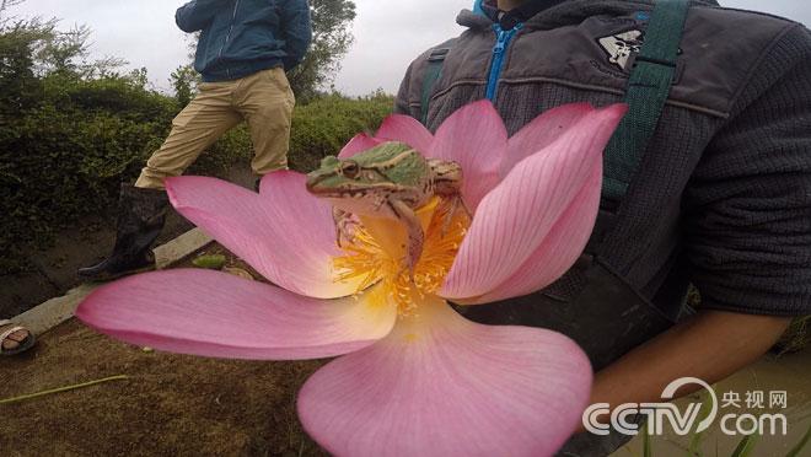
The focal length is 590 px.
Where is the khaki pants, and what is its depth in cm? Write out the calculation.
Location: (223, 117)
Endpoints: (135, 182), (293, 95)
Size in pixels = √((293 − 135)² + (182 − 95)²) = 180 px
Real size ≈ 55.1 cm
Distance = focal length × real size ÷ size in pixels = 590 × 55.1 ÷ 180 = 180.6 cm
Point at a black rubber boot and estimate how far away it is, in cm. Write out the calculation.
Location: (132, 234)
Endpoints: (106, 280), (156, 189)
Size in pixels = √((156 − 106)² + (280 − 189)²) = 104 px
Real size ≈ 31.0 cm
Distance = focal length × real size ÷ size in pixels = 590 × 31.0 ÷ 104 = 175.9 cm
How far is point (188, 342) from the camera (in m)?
0.397
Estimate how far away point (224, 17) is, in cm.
179.6
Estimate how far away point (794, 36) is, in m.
0.565
